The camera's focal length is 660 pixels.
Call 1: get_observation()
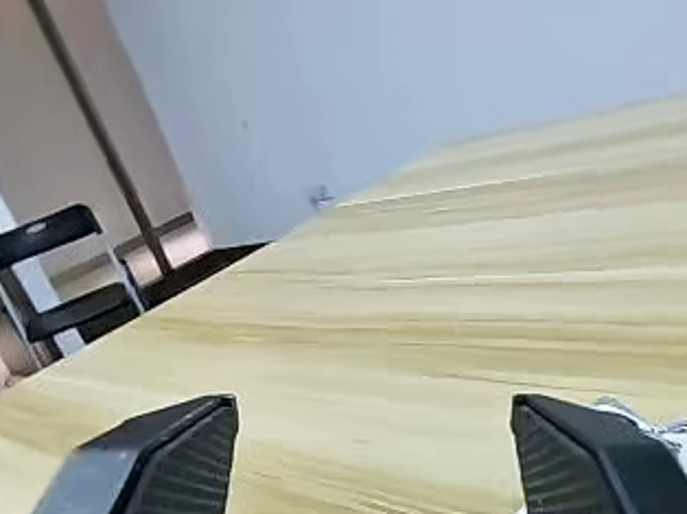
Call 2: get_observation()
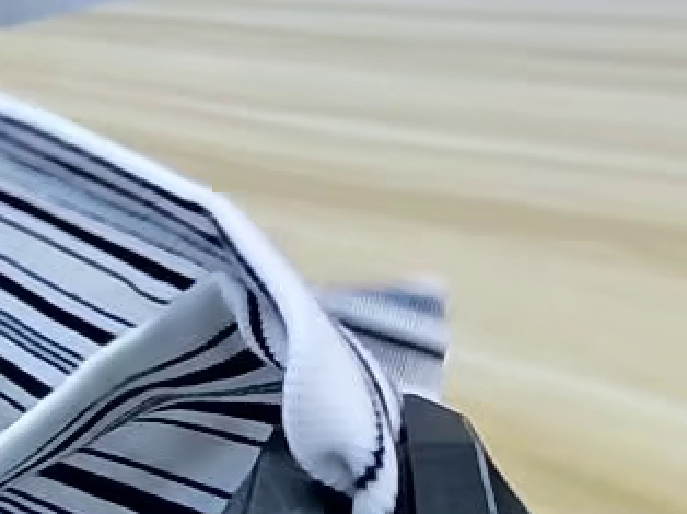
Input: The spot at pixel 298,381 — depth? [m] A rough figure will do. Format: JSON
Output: {"estimate_m": 0.07}
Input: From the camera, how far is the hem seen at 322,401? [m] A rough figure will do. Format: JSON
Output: {"estimate_m": 0.07}
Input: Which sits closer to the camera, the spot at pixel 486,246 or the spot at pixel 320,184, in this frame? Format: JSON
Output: {"estimate": "spot at pixel 486,246"}
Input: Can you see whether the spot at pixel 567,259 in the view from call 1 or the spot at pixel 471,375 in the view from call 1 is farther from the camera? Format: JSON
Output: {"estimate": "spot at pixel 567,259 in the view from call 1"}
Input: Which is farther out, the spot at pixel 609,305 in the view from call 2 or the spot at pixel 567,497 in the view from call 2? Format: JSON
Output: {"estimate": "spot at pixel 609,305 in the view from call 2"}
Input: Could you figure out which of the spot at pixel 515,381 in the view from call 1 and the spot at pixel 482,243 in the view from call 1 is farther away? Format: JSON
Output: {"estimate": "spot at pixel 482,243 in the view from call 1"}
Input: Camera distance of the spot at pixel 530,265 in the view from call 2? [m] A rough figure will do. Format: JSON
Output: {"estimate_m": 0.29}
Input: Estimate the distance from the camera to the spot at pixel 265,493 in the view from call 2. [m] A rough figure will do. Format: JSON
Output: {"estimate_m": 0.07}
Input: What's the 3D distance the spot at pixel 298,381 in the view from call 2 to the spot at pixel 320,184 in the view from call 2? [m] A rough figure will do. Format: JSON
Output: {"estimate_m": 0.32}
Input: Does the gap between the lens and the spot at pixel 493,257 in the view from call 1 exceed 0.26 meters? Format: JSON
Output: {"estimate": true}
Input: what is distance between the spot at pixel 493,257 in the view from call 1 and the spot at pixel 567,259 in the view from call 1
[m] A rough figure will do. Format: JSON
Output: {"estimate_m": 0.07}
